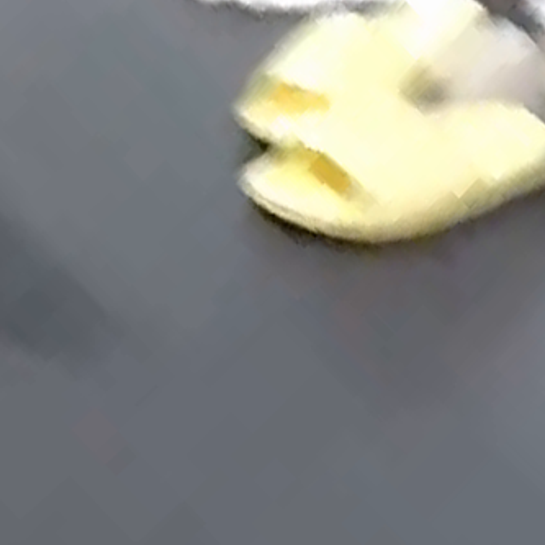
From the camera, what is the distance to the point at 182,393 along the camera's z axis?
0.750m

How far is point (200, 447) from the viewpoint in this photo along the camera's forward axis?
0.760 m

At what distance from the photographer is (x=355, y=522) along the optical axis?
0.780 metres

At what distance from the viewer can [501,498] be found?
0.785 meters

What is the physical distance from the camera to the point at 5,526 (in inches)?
28.37

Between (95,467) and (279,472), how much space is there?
0.117 meters

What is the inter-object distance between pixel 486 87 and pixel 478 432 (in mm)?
303

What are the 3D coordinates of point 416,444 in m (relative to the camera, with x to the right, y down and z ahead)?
(0.095, 0.114, 0.789)

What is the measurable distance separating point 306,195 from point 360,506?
0.688 feet

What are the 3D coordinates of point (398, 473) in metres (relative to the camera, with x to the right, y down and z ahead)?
(0.083, 0.133, 0.785)

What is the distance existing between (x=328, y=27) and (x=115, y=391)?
41.0 cm

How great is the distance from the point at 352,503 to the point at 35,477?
0.665ft

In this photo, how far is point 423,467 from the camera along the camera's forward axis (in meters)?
0.787

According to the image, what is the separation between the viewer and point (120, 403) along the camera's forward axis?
737mm

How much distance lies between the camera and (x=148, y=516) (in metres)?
0.754

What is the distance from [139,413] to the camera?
74.3cm

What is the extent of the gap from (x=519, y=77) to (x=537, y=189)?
12.2cm

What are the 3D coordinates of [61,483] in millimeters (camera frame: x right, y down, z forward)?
(-127, 127, 733)
